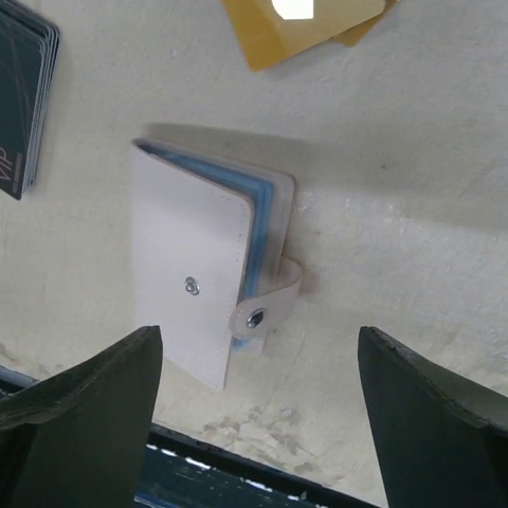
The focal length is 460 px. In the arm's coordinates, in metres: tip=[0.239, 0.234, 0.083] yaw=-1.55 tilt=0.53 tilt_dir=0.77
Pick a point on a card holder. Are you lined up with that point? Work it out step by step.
Card holder: pixel (217, 280)
Going straight down, the gripper lands at: (322, 252)
Offset right in the picture ≈ -0.037 m
Offset up in the picture ≈ -0.006 m
Picture right, in the arm's axes = (cos(yaw), sin(yaw)) = (cos(-1.55), sin(-1.55)) = (0.021, -1.000)
Picture up, in the arm's axes = (-sin(yaw), cos(yaw)) = (1.000, 0.021)
Move = offset right × picture right + offset up × picture up = -0.037 × (0.021, -1.000) + (-0.006) × (1.000, 0.021) = (-0.007, 0.037) m
New position = tip + move = (0.239, 0.234) + (-0.007, 0.037) = (0.232, 0.271) m
Distance to move = √((-0.007)² + 0.037²) = 0.038 m
Lined up (within 0.02 m)? 0.038 ≥ 0.02, so no
